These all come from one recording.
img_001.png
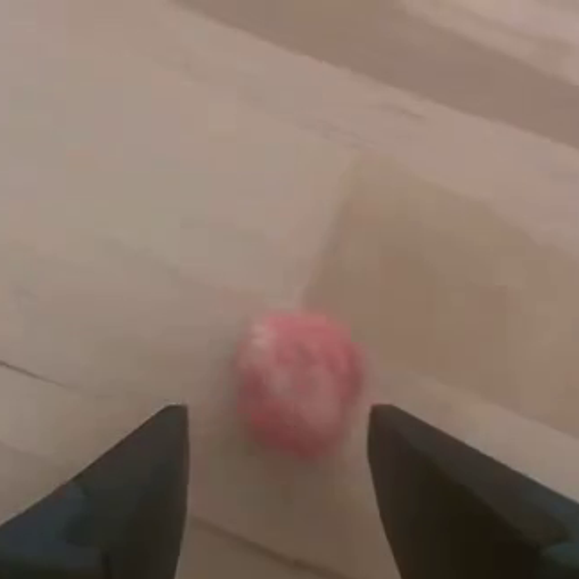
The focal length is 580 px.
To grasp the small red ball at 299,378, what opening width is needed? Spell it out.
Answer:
Three centimetres.
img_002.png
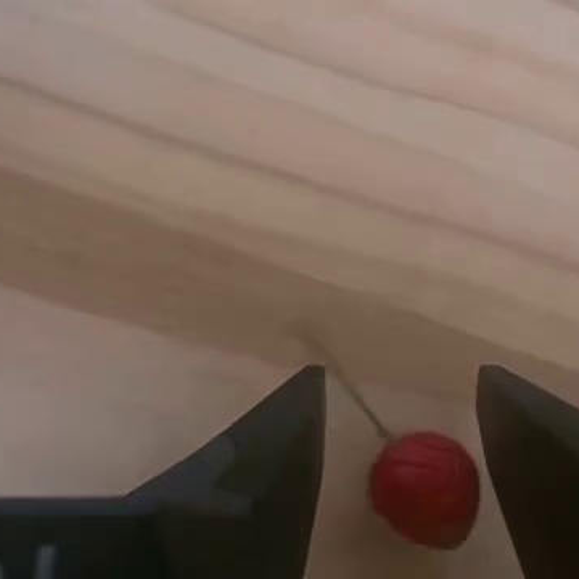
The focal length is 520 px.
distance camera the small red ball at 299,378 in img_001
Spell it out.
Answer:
Twelve centimetres.
